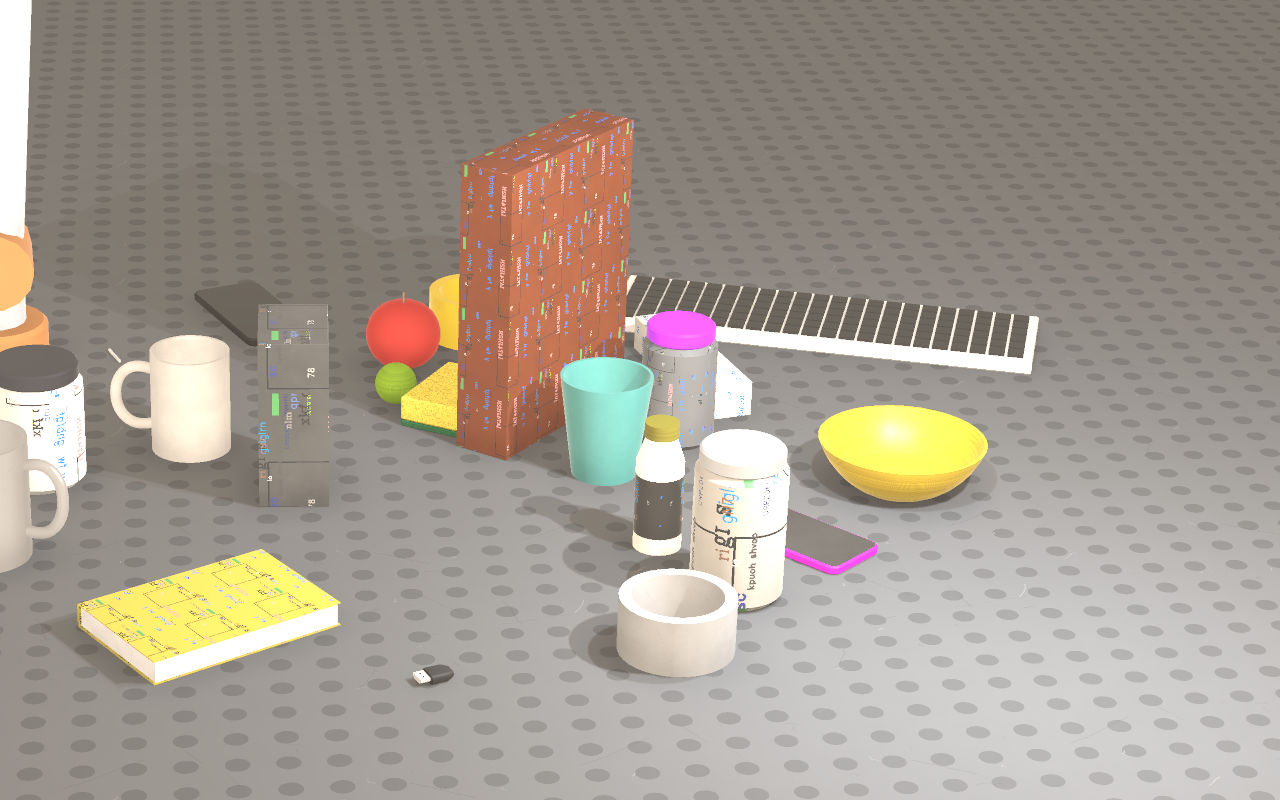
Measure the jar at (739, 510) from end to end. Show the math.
True size ≈ 13.3 cm
Edge pixels: (734, 588), (745, 429)
Apparent size = sqrt((745 - 734)^2 + (588 - 429)^2) = 159 px
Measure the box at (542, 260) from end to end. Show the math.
True size ≈ 29.6 cm
Edge pixels: (535, 442), (548, 125)
Apparent size = sqrt((548 - 535)^2 + (442 - 125)^2) = 317 px
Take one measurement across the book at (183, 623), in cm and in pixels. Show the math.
True size ≈ 17.9 cm
Edge pixels: (105, 647), (313, 585)
Apparent size = sqrt((313 - 105)^2 + (647 - 585)^2) = 217 px
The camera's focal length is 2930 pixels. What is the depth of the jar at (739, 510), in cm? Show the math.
Distance = focal length * true size / apparent size = 2930 * 13.3 / 159 = 245.1 cm
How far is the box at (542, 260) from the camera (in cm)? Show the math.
Distance = focal length * true size / apparent size = 2930 * 29.6 / 317 = 273.6 cm
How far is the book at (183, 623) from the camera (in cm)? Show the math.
Distance = focal length * true size / apparent size = 2930 * 17.9 / 217 = 241.7 cm
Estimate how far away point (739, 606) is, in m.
2.434
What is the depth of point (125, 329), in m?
2.952
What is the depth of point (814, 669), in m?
2.355
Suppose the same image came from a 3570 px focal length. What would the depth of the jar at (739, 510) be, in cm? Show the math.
Distance = focal length * true size / apparent size = 3570 * 13.3 / 159 = 298.6 cm
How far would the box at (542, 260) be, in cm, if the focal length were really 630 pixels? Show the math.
Distance = focal length * true size / apparent size = 630 * 29.6 / 317 = 58.8 cm
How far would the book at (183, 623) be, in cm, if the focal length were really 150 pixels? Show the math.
Distance = focal length * true size / apparent size = 150 * 17.9 / 217 = 12.4 cm
